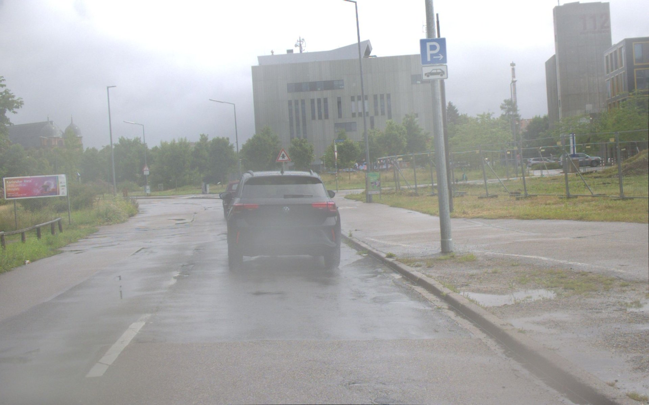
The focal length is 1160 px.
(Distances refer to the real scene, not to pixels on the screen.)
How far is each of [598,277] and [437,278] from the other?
7.18 feet

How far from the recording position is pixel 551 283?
13592 mm

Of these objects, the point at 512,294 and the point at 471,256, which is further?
the point at 471,256

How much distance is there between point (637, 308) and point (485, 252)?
21.9 ft

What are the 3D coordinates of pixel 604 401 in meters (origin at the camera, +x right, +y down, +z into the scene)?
(1.81, 1.30, 7.41)

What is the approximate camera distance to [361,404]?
7513mm

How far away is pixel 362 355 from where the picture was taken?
368 inches

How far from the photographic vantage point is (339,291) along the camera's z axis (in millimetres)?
17388

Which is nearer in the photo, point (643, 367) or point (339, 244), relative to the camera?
point (643, 367)

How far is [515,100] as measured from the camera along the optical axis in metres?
18.3

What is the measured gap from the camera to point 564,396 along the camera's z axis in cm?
788

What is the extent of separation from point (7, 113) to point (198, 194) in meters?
28.5

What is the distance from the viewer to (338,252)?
17290 mm

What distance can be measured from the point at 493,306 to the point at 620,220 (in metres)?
12.3

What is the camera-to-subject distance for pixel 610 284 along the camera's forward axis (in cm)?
1293

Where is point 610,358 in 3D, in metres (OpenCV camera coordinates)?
(2.13, 1.17, 8.55)

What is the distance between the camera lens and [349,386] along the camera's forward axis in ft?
26.7

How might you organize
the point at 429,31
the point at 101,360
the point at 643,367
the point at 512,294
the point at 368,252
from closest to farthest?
the point at 643,367 < the point at 101,360 < the point at 512,294 < the point at 429,31 < the point at 368,252

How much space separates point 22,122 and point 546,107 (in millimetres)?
30248

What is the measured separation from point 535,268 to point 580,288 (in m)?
2.15

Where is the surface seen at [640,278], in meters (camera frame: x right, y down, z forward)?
(3.61, 0.90, 13.18)

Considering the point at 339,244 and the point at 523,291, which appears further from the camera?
the point at 339,244

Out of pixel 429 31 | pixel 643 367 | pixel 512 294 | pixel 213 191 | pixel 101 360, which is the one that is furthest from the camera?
pixel 429 31
